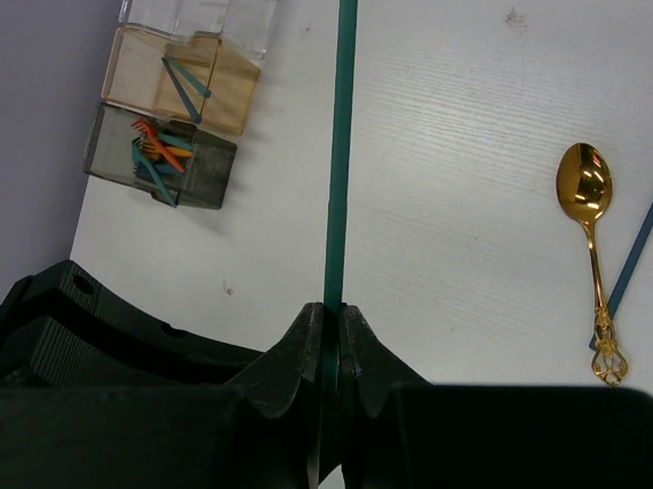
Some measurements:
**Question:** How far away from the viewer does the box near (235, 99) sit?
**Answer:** 44.7 cm

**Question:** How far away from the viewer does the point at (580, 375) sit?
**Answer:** 30.9 cm

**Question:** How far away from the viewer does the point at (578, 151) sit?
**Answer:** 30.0 cm

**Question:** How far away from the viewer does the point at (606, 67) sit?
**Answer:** 31.2 cm

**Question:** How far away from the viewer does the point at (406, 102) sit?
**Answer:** 38.4 cm

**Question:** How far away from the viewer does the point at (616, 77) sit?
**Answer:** 30.8 cm

